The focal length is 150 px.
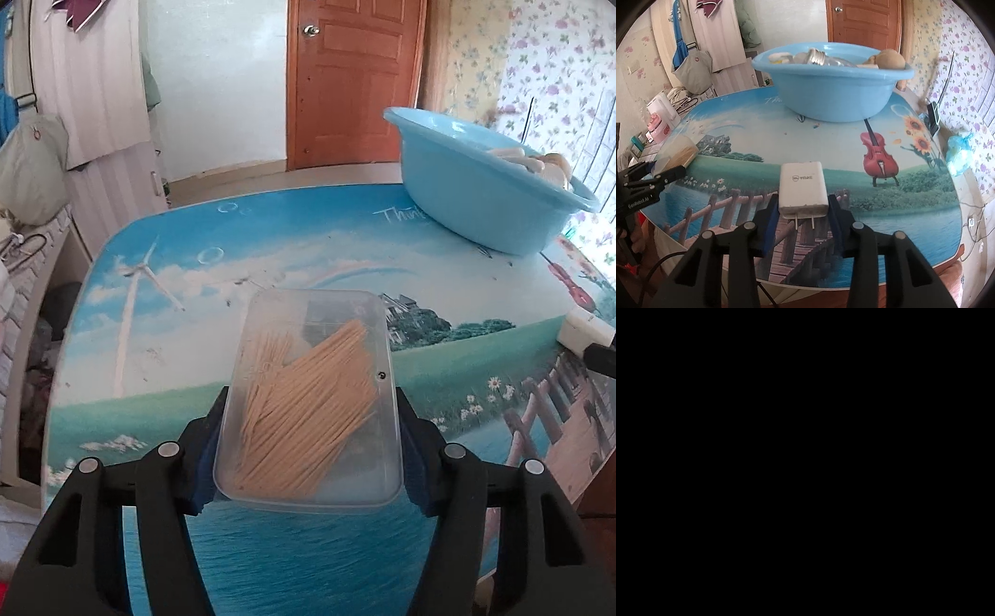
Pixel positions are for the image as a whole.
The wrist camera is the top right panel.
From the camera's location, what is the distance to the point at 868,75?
0.10 m

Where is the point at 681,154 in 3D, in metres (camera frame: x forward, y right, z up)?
(0.164, -0.185, 0.009)

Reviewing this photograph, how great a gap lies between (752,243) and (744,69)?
1.10 m

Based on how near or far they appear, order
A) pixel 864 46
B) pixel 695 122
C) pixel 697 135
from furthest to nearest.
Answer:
pixel 864 46 > pixel 695 122 > pixel 697 135

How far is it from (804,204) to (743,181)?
8.3 cm

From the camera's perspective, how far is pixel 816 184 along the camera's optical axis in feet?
0.38

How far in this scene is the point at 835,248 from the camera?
0.335 ft

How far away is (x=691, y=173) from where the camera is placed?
0.17 metres

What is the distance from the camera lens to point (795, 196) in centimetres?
10.8

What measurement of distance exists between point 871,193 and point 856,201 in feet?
0.06

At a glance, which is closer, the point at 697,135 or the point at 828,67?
the point at 828,67

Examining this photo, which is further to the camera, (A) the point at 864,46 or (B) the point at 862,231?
(A) the point at 864,46

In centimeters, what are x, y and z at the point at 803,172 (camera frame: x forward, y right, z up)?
(12.3, 0.0, -1.0)

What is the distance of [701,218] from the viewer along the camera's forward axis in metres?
0.12

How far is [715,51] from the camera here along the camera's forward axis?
1.973ft

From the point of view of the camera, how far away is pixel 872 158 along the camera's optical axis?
155 mm

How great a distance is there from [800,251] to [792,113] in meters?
0.19
